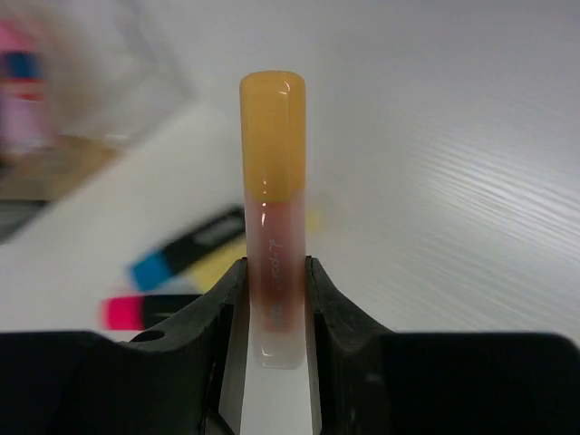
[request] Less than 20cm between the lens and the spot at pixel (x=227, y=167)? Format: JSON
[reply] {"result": false}
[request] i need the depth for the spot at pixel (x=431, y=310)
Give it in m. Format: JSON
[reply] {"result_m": 0.228}
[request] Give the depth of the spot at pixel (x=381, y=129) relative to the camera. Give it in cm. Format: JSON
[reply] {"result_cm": 23.5}
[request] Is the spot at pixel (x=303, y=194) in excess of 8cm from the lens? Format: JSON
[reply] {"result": true}
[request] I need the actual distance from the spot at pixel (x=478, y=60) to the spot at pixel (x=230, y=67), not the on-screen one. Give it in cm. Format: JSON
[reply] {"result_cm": 16.6}
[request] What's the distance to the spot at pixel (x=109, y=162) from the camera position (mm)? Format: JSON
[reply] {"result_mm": 287}
